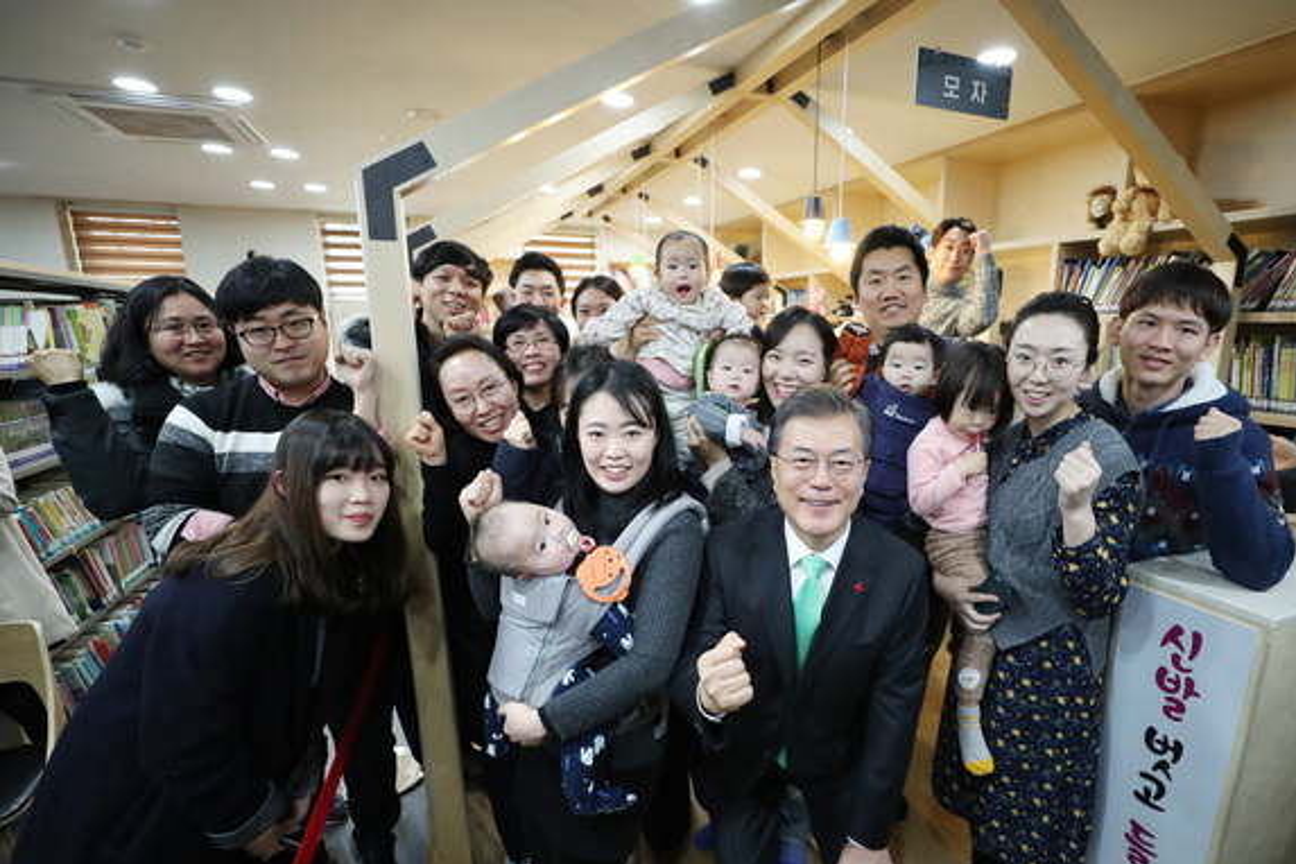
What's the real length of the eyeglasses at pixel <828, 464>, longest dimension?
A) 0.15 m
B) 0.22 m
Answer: A) 0.15 m
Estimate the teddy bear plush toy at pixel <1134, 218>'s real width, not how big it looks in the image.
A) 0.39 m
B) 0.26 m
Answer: B) 0.26 m
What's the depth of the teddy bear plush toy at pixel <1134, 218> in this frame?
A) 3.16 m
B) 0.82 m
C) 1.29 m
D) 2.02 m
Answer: A) 3.16 m
